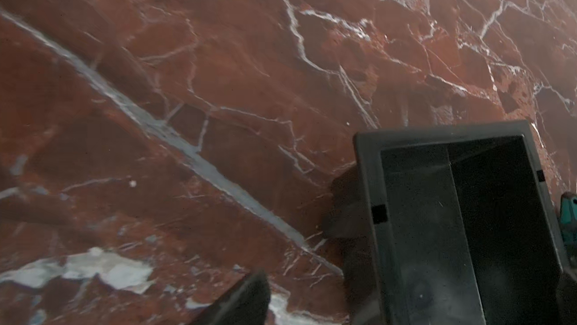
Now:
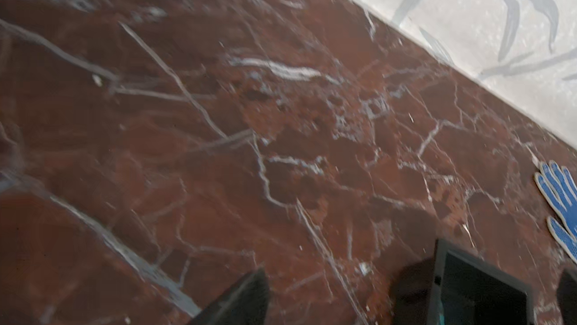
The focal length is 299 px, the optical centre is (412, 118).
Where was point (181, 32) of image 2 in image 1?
out of view
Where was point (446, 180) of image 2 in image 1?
[513, 71]
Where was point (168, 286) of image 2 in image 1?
[183, 149]
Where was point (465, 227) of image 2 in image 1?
[534, 126]
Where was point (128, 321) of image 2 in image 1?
[133, 184]
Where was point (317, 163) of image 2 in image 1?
[362, 26]
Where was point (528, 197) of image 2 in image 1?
out of view
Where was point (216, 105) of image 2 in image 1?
out of view
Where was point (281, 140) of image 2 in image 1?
out of view
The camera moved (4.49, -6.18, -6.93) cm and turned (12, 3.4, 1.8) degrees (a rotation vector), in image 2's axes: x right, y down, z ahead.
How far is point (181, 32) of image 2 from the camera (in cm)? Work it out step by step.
Same point in image 1: out of view, so can't triangulate
Depth by eye ≈ 30.8 cm
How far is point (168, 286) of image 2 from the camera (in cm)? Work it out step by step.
Same point in image 1: (183, 149)
Lens distortion: small, but non-square pixels can throw off triangulation
Depth by eye ≈ 21.6 cm
